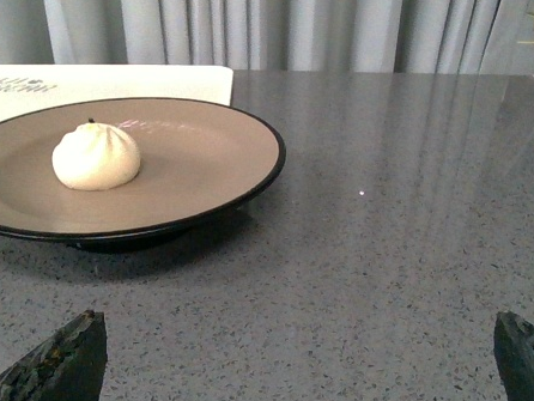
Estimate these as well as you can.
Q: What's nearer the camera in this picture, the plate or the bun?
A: The bun
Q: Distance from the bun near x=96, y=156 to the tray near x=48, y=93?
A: About 0.334 m
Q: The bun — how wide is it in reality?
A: About 0.057 m
